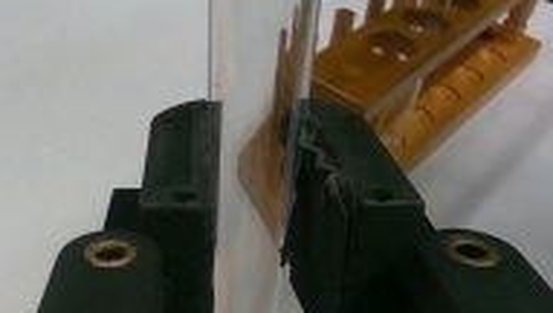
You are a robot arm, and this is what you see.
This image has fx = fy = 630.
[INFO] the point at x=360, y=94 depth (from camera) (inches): 10
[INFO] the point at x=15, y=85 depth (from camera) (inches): 14
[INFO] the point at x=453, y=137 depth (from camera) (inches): 15
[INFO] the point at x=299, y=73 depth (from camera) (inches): 3
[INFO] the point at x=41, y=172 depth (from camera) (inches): 12
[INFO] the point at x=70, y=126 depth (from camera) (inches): 13
